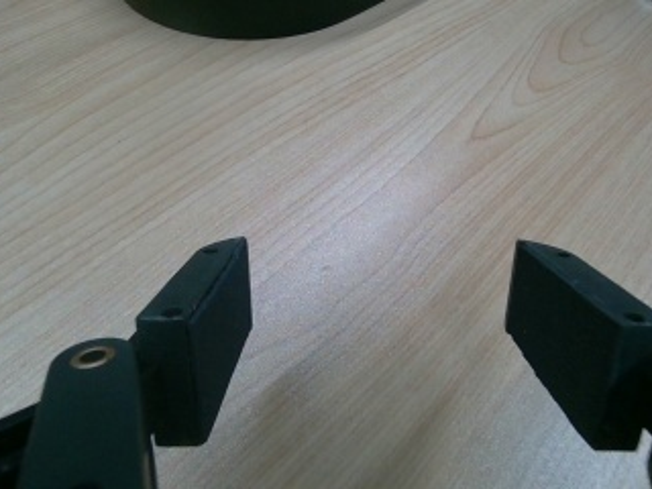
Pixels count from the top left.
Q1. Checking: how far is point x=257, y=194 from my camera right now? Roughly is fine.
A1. 6 inches

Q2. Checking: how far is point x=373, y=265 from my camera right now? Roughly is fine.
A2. 6 inches

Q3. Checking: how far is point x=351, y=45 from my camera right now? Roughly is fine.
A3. 8 inches

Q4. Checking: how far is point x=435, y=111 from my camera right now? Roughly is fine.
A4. 7 inches

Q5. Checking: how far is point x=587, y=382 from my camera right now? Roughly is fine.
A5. 3 inches

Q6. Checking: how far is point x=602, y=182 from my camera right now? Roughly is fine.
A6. 6 inches

